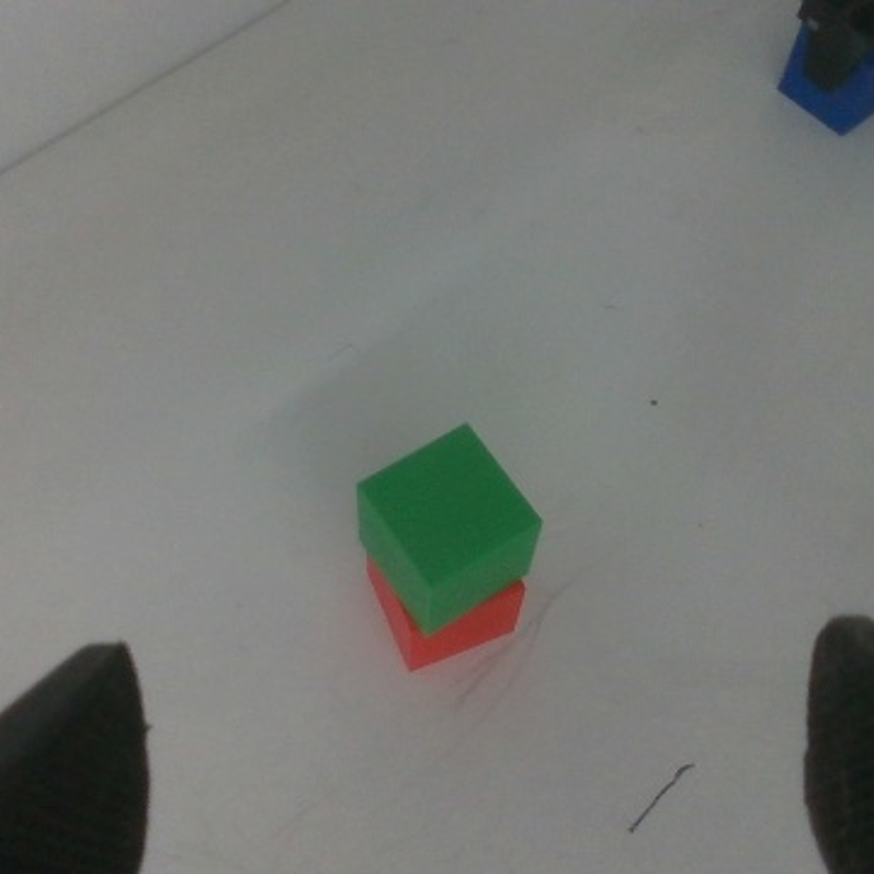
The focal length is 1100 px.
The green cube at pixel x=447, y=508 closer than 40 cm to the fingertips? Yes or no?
yes
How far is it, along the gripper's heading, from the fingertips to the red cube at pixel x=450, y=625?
0.29 m
